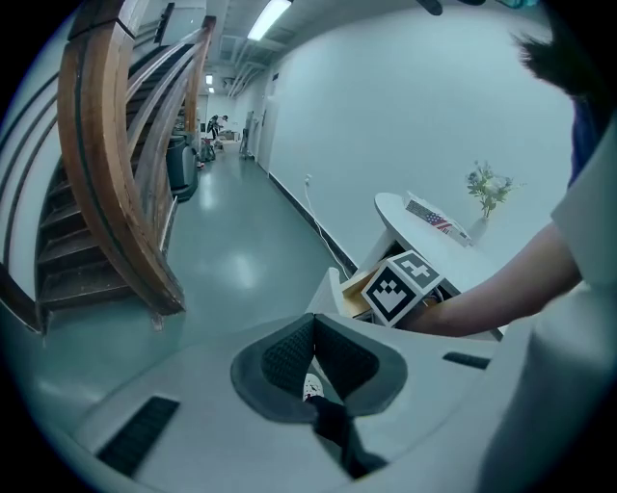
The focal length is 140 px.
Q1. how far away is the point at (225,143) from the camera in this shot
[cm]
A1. Depth: 329.2 cm.

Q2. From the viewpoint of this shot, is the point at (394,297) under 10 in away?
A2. Yes

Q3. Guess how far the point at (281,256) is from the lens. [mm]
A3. It's 1114 mm away.

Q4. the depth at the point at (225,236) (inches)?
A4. Depth: 43.6 in.

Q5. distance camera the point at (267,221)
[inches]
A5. Maybe 54.7 in.

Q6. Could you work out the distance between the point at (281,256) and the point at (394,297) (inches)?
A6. ~39.8 in

